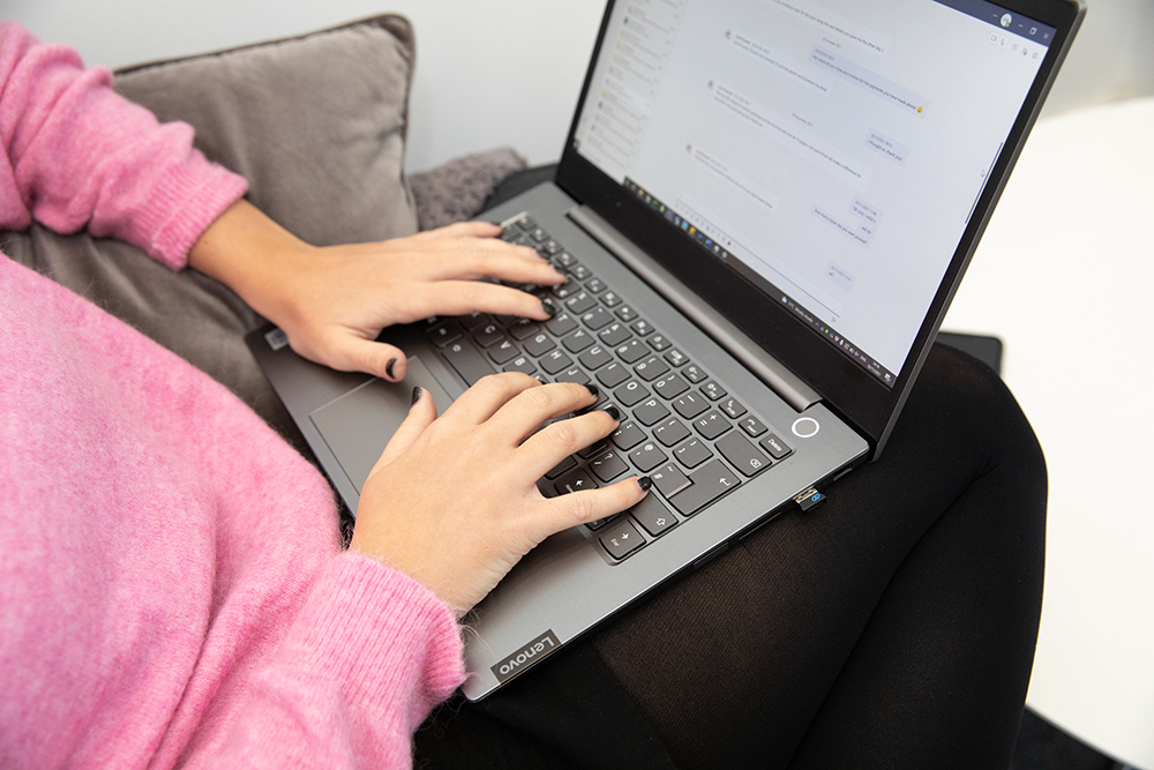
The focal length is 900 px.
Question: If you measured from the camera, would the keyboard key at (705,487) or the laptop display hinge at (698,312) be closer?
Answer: keyboard key

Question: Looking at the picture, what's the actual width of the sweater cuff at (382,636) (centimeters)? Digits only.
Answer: 8.9

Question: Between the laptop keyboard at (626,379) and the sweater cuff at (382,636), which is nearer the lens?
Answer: sweater cuff

